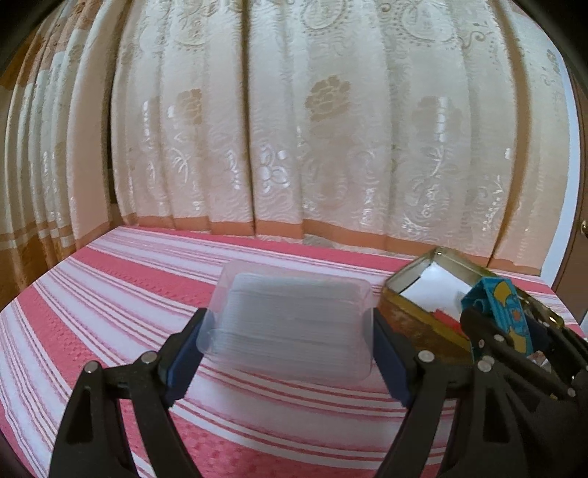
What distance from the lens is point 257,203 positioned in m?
0.390

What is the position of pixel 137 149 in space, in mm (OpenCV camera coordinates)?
(-322, -219, 368)

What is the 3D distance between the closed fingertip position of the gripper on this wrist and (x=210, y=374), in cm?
10.7

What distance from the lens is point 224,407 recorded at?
0.142 m

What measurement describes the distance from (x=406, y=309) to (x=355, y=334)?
12.9cm

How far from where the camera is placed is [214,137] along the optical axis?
0.336 metres

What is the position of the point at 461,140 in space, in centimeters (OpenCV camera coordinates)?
(29.5, -18.7, 25.9)

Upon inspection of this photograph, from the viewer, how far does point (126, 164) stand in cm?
40.0

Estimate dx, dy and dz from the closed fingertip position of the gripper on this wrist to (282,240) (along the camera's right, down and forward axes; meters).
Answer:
(-0.009, -0.055, 0.290)

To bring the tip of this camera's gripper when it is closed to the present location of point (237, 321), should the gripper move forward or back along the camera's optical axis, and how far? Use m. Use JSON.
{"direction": "back", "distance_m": 0.030}

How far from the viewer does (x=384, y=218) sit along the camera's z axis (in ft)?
1.194

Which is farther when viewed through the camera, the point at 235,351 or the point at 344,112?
the point at 344,112

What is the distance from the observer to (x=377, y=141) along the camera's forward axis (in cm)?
29.7

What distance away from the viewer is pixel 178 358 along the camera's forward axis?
0.233 feet

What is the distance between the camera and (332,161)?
0.351m

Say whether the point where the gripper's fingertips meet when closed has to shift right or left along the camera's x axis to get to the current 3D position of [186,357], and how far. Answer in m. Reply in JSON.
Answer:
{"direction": "left", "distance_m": 0.041}

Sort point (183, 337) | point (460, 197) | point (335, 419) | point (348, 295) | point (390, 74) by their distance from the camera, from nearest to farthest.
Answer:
point (183, 337) → point (348, 295) → point (335, 419) → point (390, 74) → point (460, 197)

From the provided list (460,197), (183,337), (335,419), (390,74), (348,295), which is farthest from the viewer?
(460,197)

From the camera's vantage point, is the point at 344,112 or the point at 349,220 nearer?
the point at 344,112

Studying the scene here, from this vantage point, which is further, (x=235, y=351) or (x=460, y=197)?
(x=460, y=197)

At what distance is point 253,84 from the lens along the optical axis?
0.915 feet

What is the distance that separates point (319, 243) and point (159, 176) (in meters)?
0.364

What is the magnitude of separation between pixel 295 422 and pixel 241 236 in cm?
35.1

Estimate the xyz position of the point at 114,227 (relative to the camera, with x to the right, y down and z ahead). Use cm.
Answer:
(-46.9, -6.6, 47.7)

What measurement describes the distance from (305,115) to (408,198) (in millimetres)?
232

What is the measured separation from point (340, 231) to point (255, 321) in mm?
330

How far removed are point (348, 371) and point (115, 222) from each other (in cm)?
64.6
